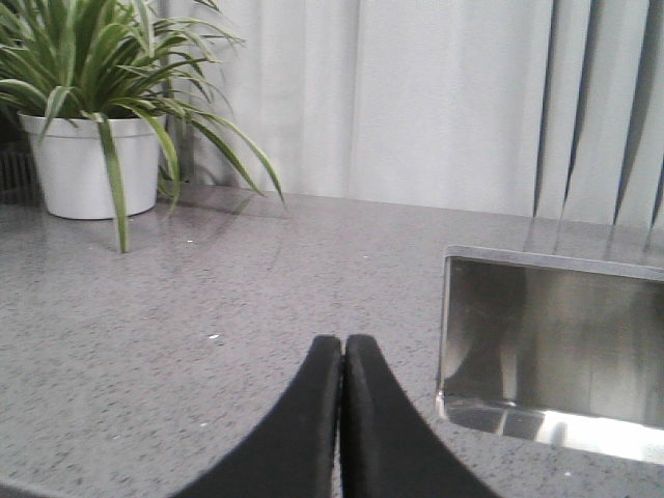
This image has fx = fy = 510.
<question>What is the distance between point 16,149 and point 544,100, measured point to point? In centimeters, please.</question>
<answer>79.3 centimetres.</answer>
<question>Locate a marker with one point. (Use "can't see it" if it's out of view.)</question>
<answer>can't see it</answer>
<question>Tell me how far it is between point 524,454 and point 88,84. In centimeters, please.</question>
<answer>57.0 centimetres.</answer>
